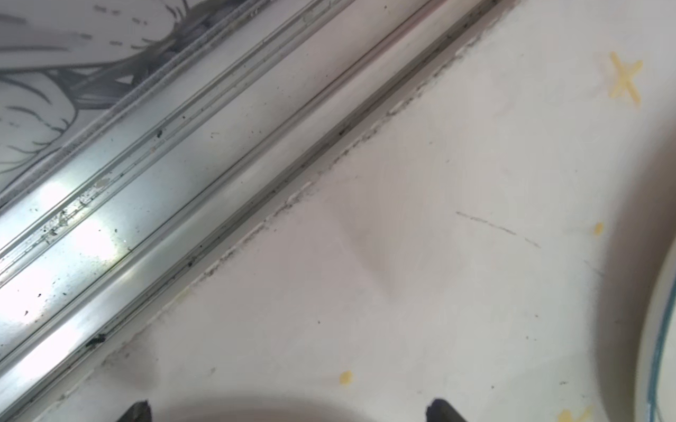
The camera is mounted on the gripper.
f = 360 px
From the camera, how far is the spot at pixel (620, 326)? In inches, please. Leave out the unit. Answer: 6.6
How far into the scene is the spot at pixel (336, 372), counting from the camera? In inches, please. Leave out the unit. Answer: 4.7
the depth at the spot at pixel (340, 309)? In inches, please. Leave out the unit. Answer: 4.6
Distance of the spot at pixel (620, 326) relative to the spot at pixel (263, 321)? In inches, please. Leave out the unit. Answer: 6.1
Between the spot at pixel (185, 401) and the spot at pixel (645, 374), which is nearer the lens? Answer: spot at pixel (185, 401)
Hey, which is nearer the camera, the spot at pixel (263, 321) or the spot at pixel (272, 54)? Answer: spot at pixel (263, 321)
